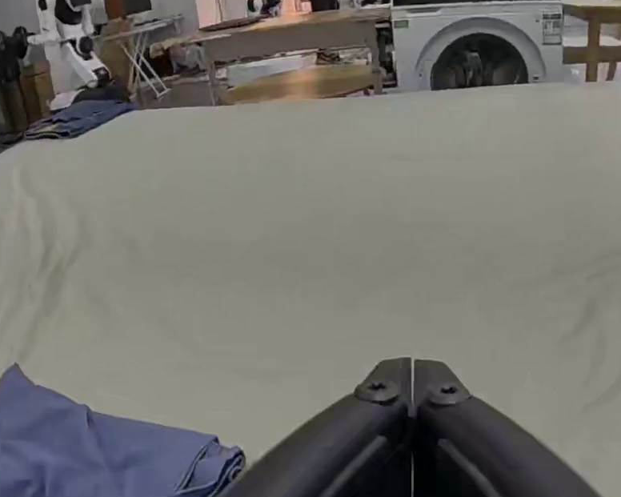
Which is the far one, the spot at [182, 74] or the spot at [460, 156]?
The spot at [182, 74].
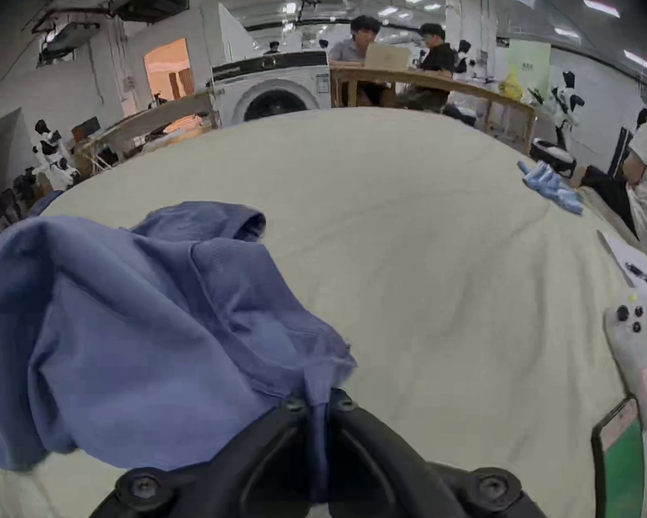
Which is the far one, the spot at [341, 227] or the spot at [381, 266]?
The spot at [341, 227].
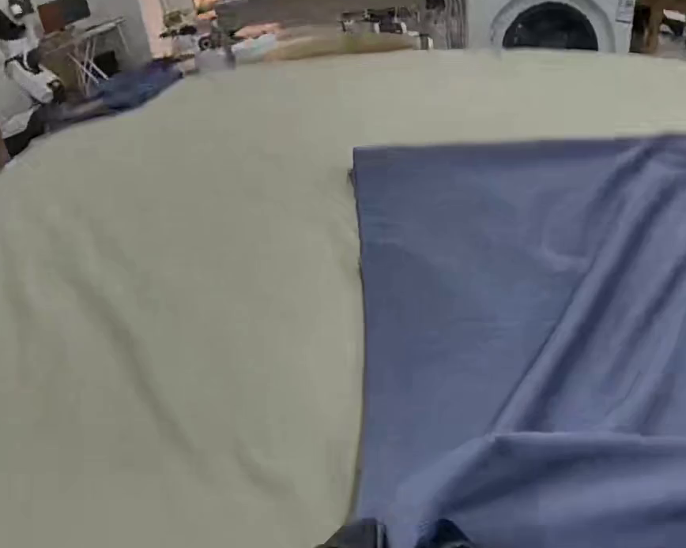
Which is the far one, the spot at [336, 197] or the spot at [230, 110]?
The spot at [230, 110].
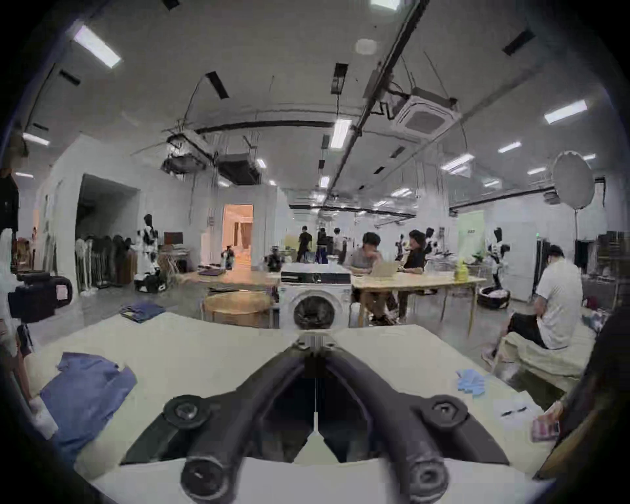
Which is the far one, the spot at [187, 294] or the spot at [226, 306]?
The spot at [187, 294].
